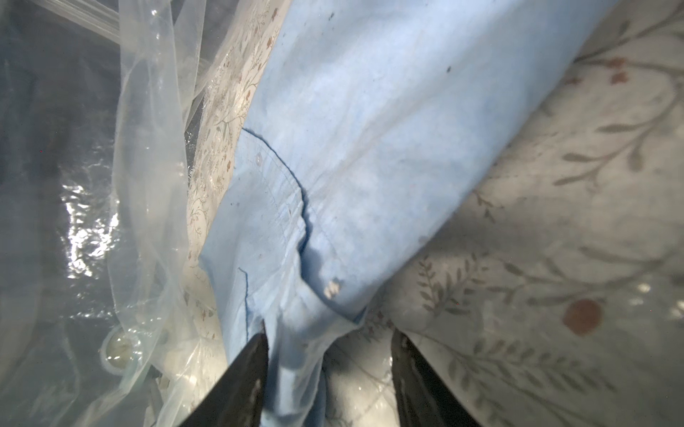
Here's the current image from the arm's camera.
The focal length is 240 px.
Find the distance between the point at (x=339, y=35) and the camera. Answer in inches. 5.7 in
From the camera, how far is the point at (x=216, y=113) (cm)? 50.0 cm
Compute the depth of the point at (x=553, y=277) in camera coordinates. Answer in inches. 3.1 in
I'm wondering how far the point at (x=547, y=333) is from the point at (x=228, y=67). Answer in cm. 58.4 cm
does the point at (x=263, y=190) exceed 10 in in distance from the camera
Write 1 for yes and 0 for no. 0
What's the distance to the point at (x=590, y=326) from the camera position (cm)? 7.0 cm
